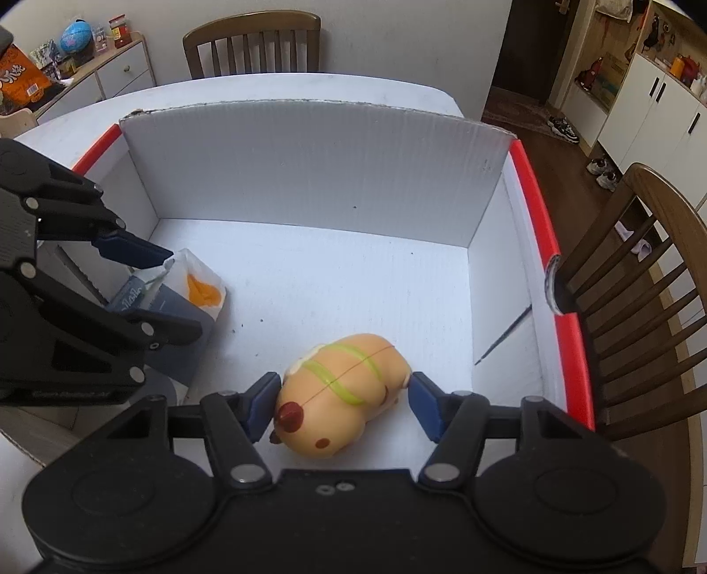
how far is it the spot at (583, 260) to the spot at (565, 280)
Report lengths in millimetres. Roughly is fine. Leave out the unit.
73
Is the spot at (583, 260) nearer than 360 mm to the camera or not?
No.
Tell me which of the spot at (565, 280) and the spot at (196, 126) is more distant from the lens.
spot at (565, 280)
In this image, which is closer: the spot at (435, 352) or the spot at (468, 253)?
spot at (435, 352)
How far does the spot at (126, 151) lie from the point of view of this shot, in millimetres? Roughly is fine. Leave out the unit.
188
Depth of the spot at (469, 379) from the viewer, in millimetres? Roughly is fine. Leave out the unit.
197
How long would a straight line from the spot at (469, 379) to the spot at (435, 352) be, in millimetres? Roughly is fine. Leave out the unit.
29
